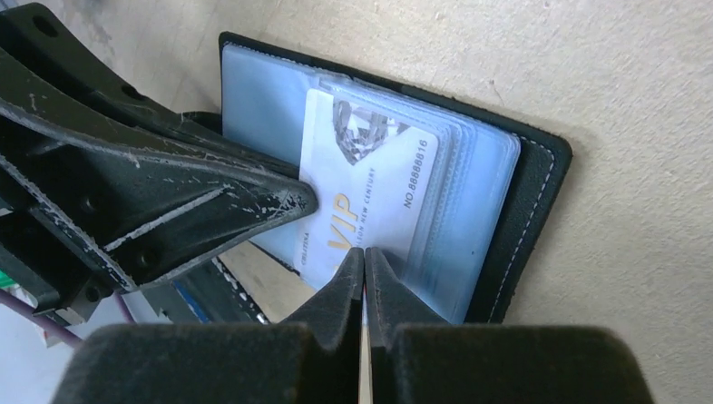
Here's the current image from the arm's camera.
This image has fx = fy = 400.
I want the one farther from the camera, the holder @ <531, 200> or pixel <241, 275>. Answer in a sentence. Of the pair the holder @ <531, 200> and pixel <241, 275>, the one farther out is pixel <241, 275>.
How much distance lies between the holder @ <531, 200> and the white credit card @ <367, 185>, point to point? Answer in a sentence. The estimated distance from the white credit card @ <367, 185> to the holder @ <531, 200> is 5.5 cm.
How much distance separates the camera from the white credit card @ <367, 185>? Answer in a sentence. The photo places the white credit card @ <367, 185> at a depth of 14.2 cm.
Camera distance of pixel <597, 15>? Tell me briefly. Pixel <597, 15> sits 9.5 cm from the camera.
Which is farther from the spot the photo was taken from, pixel <206, 117> or pixel <21, 68>? Answer in a sentence. Of pixel <206, 117> and pixel <21, 68>, the one farther from the camera is pixel <206, 117>.
What's the distance from my viewpoint to pixel <422, 264>? Answer in a sentence. In this image, the depth of pixel <422, 264> is roughly 13.8 cm.
In the actual world, pixel <241, 275> is how far from pixel <489, 169>? Tell me briefly. distance from pixel <241, 275> to pixel <489, 169> is roughly 18.1 cm
